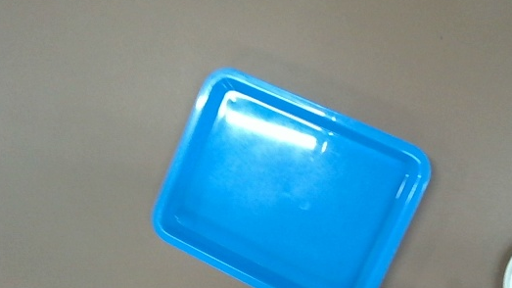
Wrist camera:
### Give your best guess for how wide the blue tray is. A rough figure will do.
0.33 meters

